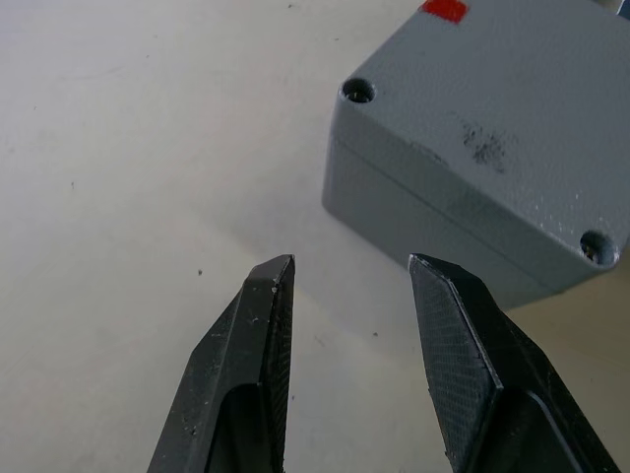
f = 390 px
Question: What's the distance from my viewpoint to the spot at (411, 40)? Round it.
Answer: 10 centimetres.

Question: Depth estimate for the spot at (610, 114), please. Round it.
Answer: 9 centimetres.

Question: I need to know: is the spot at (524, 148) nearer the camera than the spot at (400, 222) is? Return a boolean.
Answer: True

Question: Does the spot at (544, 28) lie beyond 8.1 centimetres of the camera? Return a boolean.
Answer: True

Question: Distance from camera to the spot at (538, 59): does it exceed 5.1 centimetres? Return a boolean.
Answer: True

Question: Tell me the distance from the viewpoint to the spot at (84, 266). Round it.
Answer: 13 centimetres.

